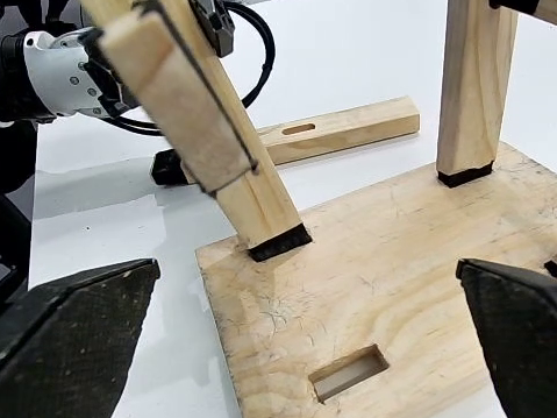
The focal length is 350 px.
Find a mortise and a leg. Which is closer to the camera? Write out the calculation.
Mortise: at (295, 129), depth ≈ 33.6 cm
Leg: at (479, 44), depth ≈ 19.9 cm
Comparison: 19.9 < 33.6
Answer: leg
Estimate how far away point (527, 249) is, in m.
0.200
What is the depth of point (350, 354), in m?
0.171
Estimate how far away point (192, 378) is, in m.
0.201
